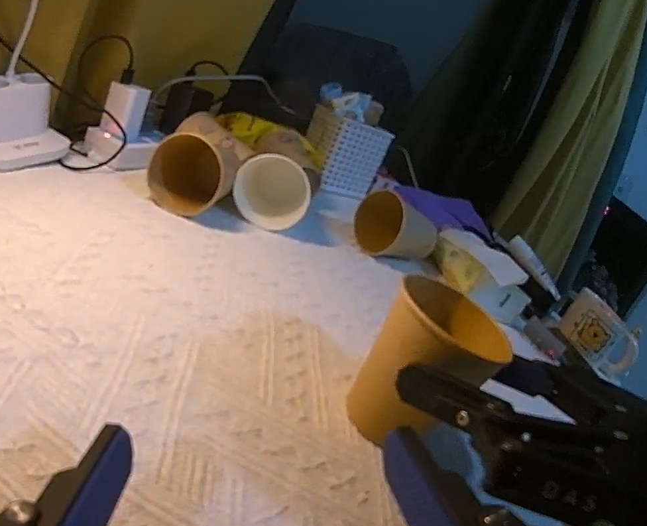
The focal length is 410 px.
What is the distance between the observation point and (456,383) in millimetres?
161

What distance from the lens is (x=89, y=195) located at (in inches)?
11.89

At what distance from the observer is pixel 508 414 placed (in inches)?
5.45

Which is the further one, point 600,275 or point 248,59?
point 600,275

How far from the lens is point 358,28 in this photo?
686 mm

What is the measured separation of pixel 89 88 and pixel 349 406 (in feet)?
1.380

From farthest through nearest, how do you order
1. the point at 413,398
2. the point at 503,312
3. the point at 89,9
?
the point at 503,312
the point at 89,9
the point at 413,398

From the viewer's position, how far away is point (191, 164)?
35.9cm

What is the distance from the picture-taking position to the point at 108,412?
14.7 centimetres

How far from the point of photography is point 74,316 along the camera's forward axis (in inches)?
7.18

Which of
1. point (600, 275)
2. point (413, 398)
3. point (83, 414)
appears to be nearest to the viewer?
point (83, 414)

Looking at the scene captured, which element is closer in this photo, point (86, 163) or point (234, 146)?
point (86, 163)

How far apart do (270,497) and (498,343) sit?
0.141 m

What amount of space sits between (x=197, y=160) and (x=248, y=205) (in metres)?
0.065

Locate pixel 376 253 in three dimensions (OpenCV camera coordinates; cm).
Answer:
(5.7, -1.2, 44.2)

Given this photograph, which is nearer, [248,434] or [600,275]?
[248,434]

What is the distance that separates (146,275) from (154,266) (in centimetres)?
1.3

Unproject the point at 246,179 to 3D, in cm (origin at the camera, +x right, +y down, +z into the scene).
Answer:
(-7.0, -8.0, 37.5)

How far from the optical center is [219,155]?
0.323m

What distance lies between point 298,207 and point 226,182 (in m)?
0.074

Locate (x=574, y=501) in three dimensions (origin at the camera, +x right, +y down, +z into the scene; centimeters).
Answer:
(8.8, 7.1, 9.9)

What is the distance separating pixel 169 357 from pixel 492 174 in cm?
128.8

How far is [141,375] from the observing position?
0.568 feet
